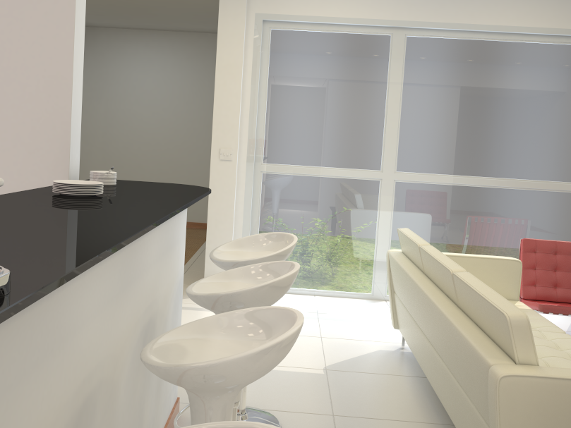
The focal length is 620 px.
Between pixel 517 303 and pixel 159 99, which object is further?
pixel 159 99

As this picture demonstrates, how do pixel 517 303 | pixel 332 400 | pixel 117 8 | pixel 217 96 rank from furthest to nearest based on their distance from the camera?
pixel 117 8, pixel 217 96, pixel 517 303, pixel 332 400

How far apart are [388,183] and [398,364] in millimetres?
2159

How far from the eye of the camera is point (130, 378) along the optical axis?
2.23 m

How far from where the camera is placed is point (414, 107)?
19.8 ft

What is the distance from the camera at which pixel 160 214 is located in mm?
2156

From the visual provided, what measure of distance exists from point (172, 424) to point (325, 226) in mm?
3283

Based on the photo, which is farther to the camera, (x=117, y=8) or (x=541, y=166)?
(x=117, y=8)

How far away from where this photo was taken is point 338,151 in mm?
6096

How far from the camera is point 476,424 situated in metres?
2.66

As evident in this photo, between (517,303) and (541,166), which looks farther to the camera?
(541,166)

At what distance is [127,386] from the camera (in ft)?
7.21

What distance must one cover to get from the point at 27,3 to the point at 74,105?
57 centimetres

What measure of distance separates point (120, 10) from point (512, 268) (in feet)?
21.1

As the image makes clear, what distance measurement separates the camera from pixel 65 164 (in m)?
3.21

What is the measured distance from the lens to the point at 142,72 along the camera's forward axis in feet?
32.8

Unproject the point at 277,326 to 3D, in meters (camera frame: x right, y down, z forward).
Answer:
(-0.02, 0.33, 1.83)

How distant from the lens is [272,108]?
6054 mm

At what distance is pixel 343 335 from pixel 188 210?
5.71m

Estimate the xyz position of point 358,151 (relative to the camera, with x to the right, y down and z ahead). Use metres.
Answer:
(0.71, -0.61, 6.09)

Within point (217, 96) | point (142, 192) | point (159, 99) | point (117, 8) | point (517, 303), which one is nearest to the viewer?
point (142, 192)

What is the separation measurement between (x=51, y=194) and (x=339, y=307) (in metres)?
3.74

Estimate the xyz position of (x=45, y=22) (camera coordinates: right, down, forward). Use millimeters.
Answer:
(-1234, -987, 3125)
